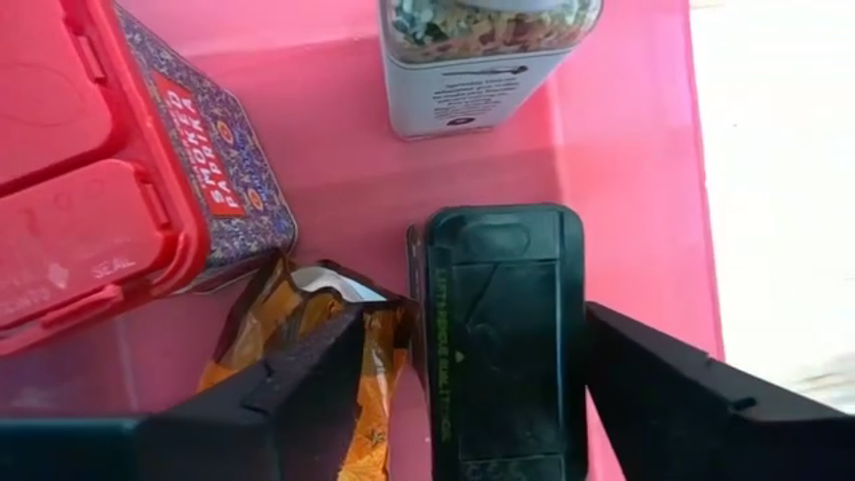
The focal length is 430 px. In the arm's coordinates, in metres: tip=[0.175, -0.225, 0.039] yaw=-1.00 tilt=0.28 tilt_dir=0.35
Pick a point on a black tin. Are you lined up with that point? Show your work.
Black tin: at (505, 333)
Going straight down, the gripper lands at: (471, 319)
Error right in the picture ≈ 0.002 m
Error up in the picture ≈ 0.005 m, ignoring height (the point only appears below the landing spot because of the viewpoint)
Picture right, in the arm's axes = (cos(yaw), sin(yaw)) = (cos(-1.00), sin(-1.00)) = (0.540, -0.841)
Picture up, in the arm's axes = (-sin(yaw), cos(yaw)) = (0.841, 0.540)
Move = error right × picture right + error up × picture up = 0.002 × (0.540, -0.841) + 0.005 × (0.841, 0.540) = (0.005, 0.001) m
New position = tip + move = (0.175, -0.225) + (0.005, 0.001) = (0.180, -0.224) m
Distance to move = √(0.005² + 0.001²) = 0.005 m
Lined up (within 0.02 m)? 0.005 < 0.02, so yes
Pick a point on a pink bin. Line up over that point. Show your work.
Pink bin: at (641, 159)
Going straight down, the gripper lands at: (471, 319)
Error right in the picture ≈ 0.074 m
Error up in the picture ≈ 0.047 m
Picture right, in the arm's axes = (cos(yaw), sin(yaw)) = (cos(-1.00), sin(-1.00)) = (0.540, -0.841)
Picture up, in the arm's axes = (-sin(yaw), cos(yaw)) = (0.841, 0.540)
Move = error right × picture right + error up × picture up = 0.074 × (0.540, -0.841) + 0.047 × (0.841, 0.540) = (0.079, -0.037) m
New position = tip + move = (0.175, -0.225) + (0.079, -0.037) = (0.254, -0.262) m
Distance to move = √(0.079² + (-0.037)²) = 0.087 m
Already lined up (within 0.02 m)? 0.087 ≥ 0.02, so no
